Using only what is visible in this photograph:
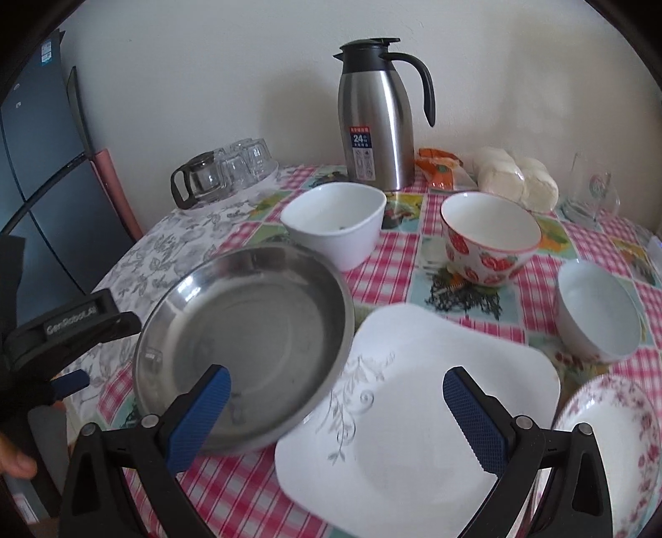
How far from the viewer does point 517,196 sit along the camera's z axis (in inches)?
12.51

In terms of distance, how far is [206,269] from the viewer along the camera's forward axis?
0.960 ft

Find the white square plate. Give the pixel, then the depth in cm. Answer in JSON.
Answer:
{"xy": [418, 415], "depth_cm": 15.3}

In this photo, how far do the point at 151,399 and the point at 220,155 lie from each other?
0.55 metres

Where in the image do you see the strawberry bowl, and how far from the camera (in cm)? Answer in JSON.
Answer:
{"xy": [489, 240], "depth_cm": 27.1}

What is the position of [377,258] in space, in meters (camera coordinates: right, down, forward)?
(0.055, -0.013, 0.298)

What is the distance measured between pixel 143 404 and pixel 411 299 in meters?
0.28

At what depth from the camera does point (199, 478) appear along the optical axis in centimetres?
13.2

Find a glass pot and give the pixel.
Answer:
(197, 179)

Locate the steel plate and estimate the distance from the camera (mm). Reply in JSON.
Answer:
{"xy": [247, 344], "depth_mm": 235}

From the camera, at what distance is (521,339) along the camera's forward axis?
181 millimetres

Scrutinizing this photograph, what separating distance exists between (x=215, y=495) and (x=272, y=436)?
0.08m

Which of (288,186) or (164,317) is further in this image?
(288,186)

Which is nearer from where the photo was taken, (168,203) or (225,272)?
(225,272)

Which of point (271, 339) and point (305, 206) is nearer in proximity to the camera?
point (271, 339)

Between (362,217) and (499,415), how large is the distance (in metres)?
0.29

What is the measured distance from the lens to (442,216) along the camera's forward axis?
0.23m

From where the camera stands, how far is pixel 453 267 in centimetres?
25.3

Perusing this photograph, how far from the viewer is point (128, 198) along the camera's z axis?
1.09 meters

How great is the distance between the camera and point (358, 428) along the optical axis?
154 millimetres

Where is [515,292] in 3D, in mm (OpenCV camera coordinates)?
(196, 20, 221)

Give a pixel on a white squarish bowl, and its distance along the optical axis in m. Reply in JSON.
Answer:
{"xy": [337, 221], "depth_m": 0.348}

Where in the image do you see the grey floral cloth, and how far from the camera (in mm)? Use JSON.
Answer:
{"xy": [164, 248], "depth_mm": 441}
